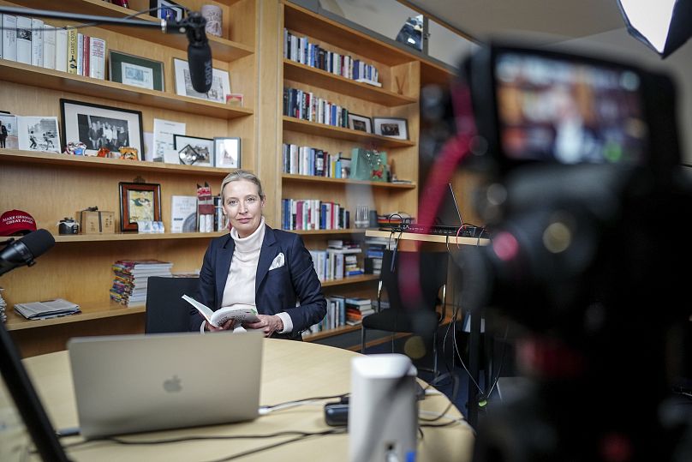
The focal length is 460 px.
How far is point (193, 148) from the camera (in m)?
2.900
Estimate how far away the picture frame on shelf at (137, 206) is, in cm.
269.1
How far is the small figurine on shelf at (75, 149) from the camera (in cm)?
236.1
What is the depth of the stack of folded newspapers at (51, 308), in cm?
223.4
